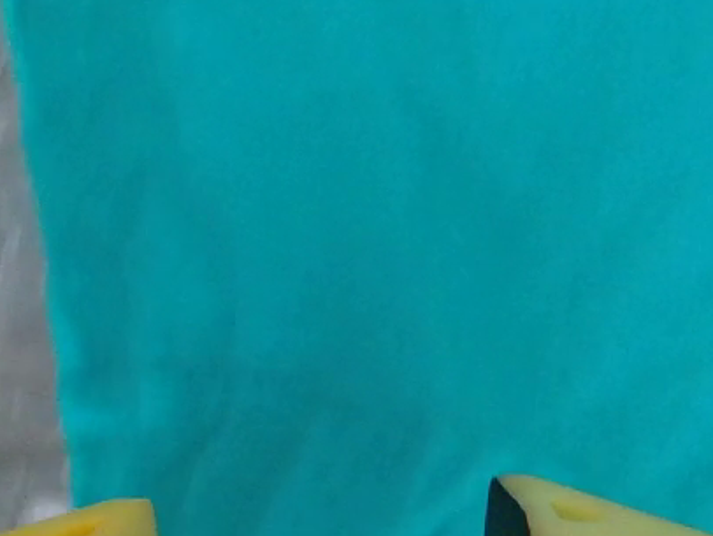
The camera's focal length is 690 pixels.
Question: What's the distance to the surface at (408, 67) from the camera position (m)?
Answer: From the lens, the surface at (408, 67) is about 0.134m away.

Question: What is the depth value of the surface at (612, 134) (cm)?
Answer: The surface at (612, 134) appears at a camera distance of 14.0cm.

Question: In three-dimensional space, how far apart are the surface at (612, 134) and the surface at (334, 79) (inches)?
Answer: The estimated distance from the surface at (334, 79) to the surface at (612, 134) is 2.2in.

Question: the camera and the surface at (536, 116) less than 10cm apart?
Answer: No.

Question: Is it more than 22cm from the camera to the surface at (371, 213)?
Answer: No.

